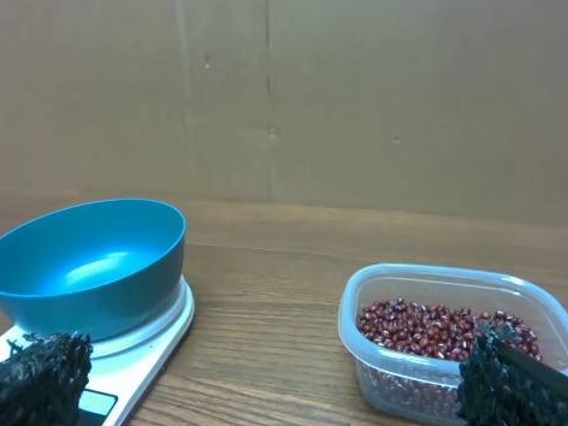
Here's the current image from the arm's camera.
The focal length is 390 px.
> depth of the spot at pixel 333,95
Write numbers in words.
Fifty-seven centimetres
> I'd like the distance from the camera to the spot at pixel 209,54. Write numbers in words.
Fifty-nine centimetres
> Check which of the spot at pixel 120,305 and the spot at pixel 392,51 is farther from the camera.
The spot at pixel 392,51
> What's the range from the camera to the spot at pixel 195,111? Write numbers in words.
Sixty-three centimetres
> How far does the spot at pixel 209,54 sit from the spot at pixel 356,120? Write numbers in words.
Twenty-four centimetres
> Find the depth of the spot at pixel 356,120. Write numbers in words.
Fifty-eight centimetres
